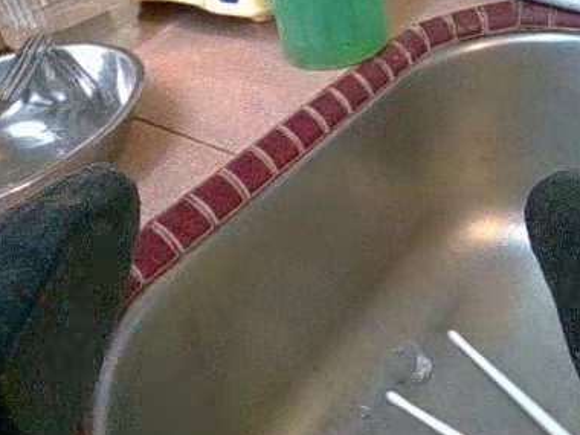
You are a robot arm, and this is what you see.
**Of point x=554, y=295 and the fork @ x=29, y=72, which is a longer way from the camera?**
the fork @ x=29, y=72

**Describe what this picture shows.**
A metal sink with two thin white sticks in it is edged with small tiles, beside a counter holding a metal bowl and a green container, with dark gripper fingers at the sides.

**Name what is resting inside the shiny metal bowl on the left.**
Forks

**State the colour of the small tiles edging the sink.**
Dark red

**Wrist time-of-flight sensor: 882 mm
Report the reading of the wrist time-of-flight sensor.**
882 mm

